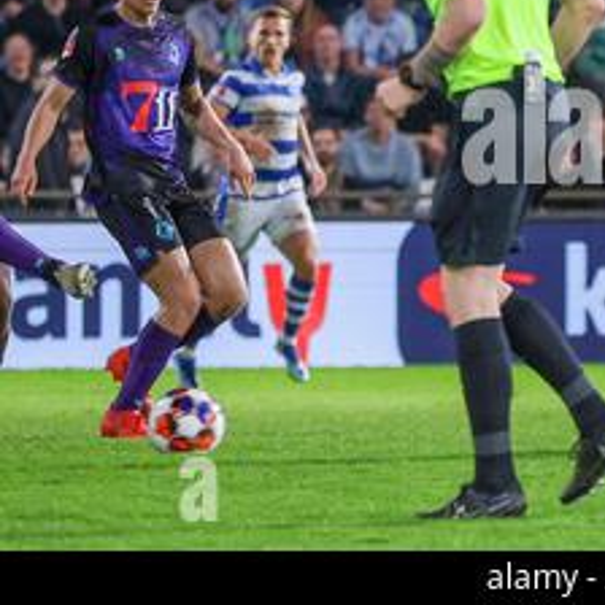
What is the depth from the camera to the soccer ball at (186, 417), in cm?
1279.7
